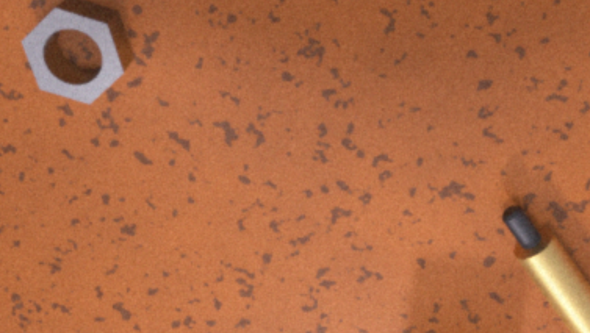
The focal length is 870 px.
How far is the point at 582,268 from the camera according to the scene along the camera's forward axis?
216 mm

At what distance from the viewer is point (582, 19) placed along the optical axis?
0.617ft

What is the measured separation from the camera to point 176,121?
0.207 metres

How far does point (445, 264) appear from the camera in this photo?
0.718 ft

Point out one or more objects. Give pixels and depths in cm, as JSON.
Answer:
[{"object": "plug", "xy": [565, 288], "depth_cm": 20.7}, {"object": "nut", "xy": [66, 72], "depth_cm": 19.7}]

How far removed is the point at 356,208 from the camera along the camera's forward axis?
0.214 m

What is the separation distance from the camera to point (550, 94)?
196 millimetres
